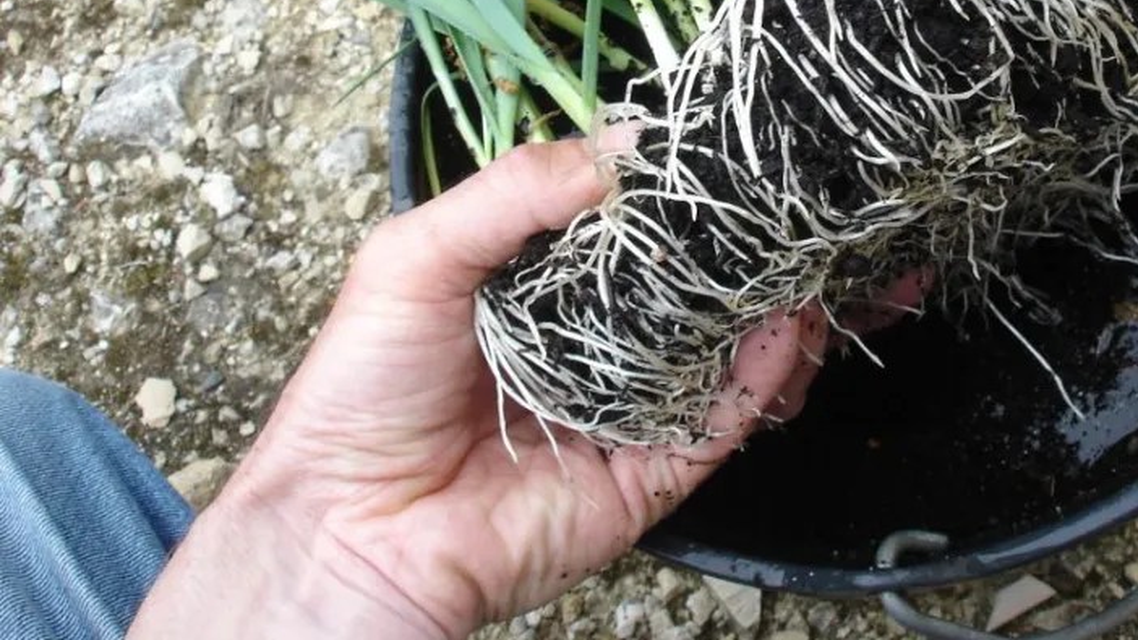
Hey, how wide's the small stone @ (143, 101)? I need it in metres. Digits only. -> 0.037
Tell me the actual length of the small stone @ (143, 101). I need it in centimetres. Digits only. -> 6.2
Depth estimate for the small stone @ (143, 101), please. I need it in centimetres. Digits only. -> 83.9
